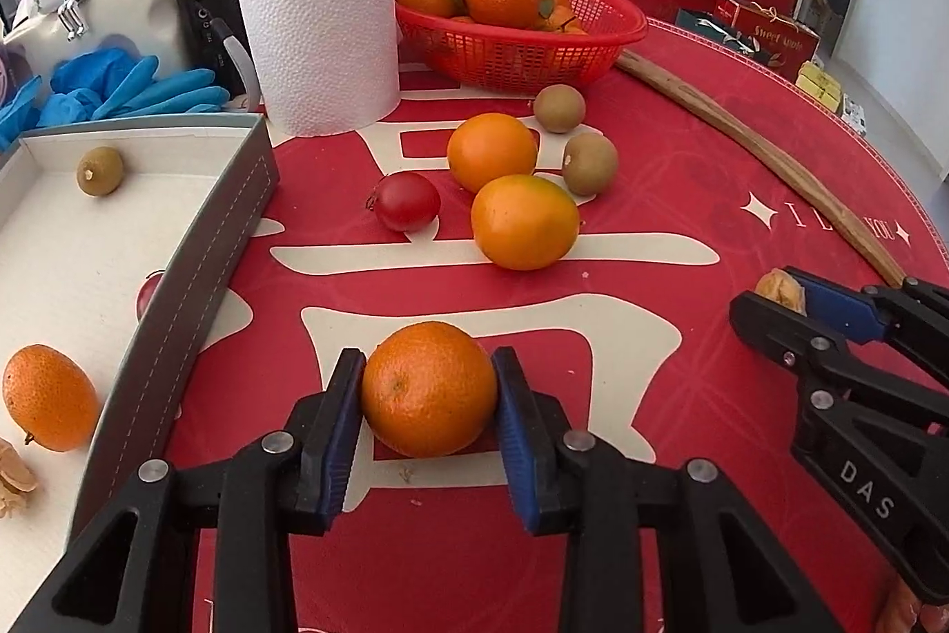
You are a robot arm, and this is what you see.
Q1. A gripper starting at the camera moves straight at a fixed speed. Which of the white paper towel roll or the orange near (430, 389) takes less time to reach?
A1. the orange

Q2. If someone said the white paper towel roll is farther from the camera than the orange near (430, 389), would they be right or wrong?
A2. right

